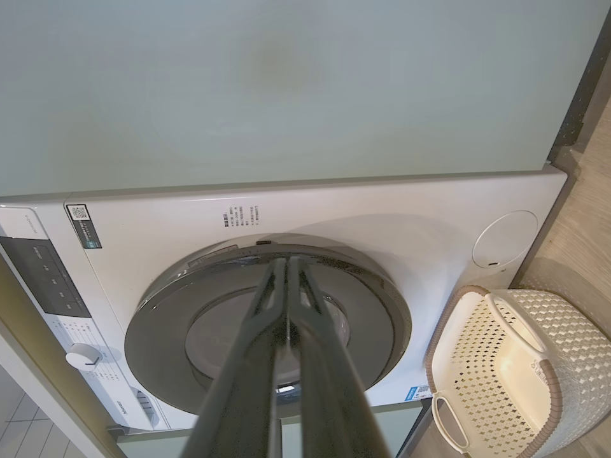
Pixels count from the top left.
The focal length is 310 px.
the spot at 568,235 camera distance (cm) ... 48.6
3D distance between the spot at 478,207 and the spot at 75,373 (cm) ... 75.4
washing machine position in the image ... 394,210
